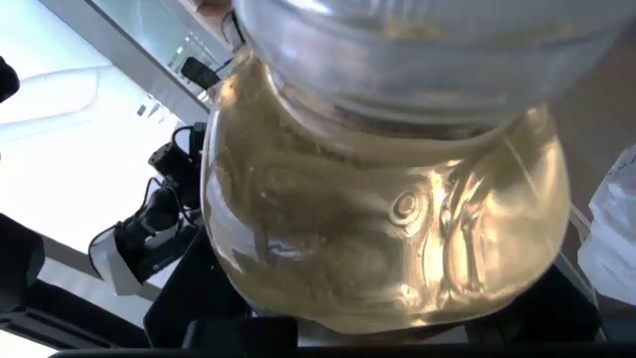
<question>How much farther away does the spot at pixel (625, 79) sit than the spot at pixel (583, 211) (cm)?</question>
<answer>8.3 centimeters.</answer>
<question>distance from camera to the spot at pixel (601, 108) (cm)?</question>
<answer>56.1 centimeters.</answer>
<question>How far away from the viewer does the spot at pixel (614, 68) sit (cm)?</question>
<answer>59.3 centimeters.</answer>
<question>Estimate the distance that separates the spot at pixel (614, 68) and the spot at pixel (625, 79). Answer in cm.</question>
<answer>3.9 centimeters.</answer>
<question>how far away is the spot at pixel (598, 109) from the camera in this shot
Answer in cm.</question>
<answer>56.4 centimeters.</answer>
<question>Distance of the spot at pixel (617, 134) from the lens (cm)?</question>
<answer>51.9 centimeters.</answer>
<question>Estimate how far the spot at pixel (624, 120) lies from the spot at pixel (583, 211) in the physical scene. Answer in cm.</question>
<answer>18.3 centimeters.</answer>
